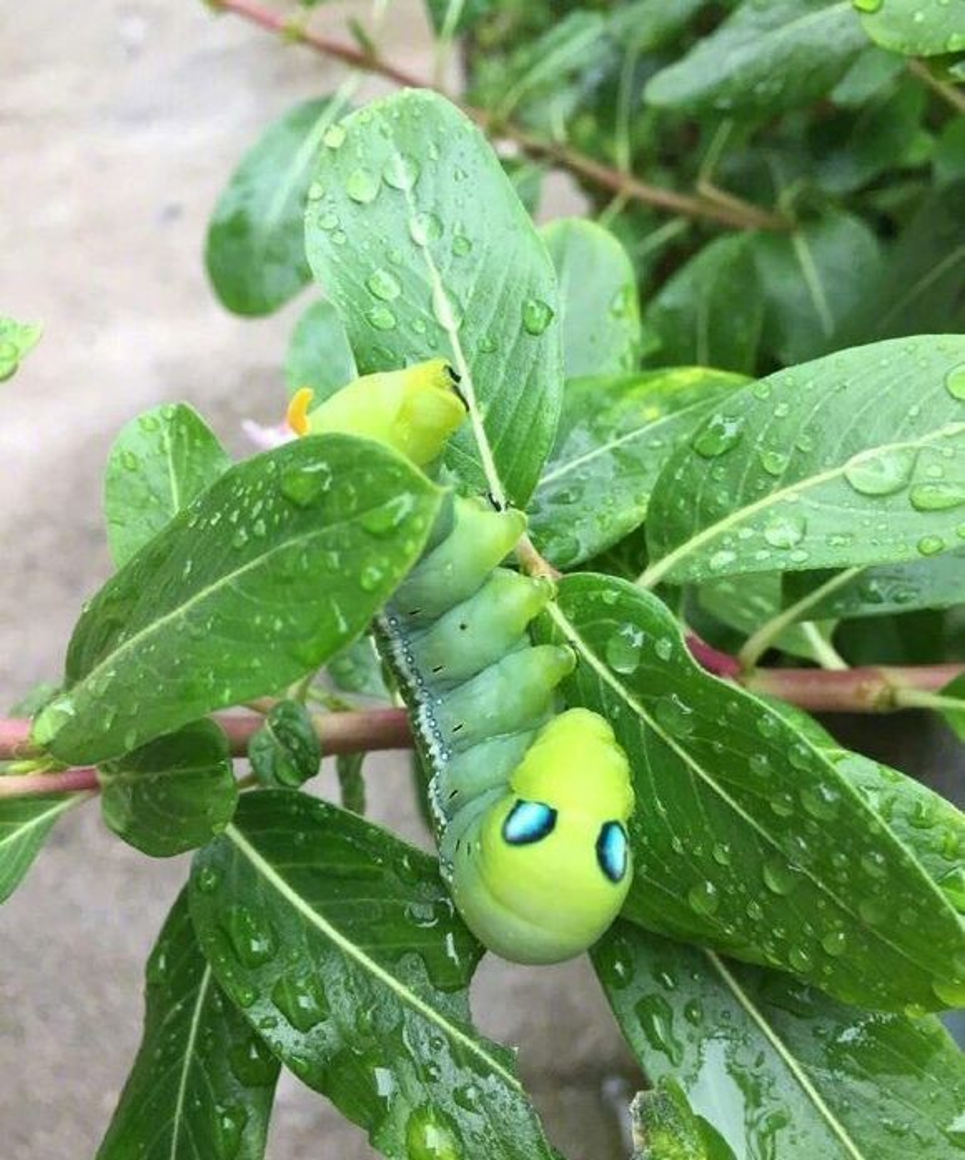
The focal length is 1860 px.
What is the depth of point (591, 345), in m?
0.24
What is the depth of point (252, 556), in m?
0.15
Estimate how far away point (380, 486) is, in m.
0.15
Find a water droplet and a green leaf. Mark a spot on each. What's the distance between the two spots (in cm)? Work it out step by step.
Water droplet: pixel (659, 1027), depth: about 18.9 cm
Green leaf: pixel (443, 278), depth: about 19.5 cm
Offset in the image plane: about 8.0 cm
Depth offset = 19.5 - 18.9 = 0.6 cm
Distance = sqrt(offset in the image plane^2 + depth offset^2) = sqrt(8.0^2 + 0.6^2) = 8.0 cm
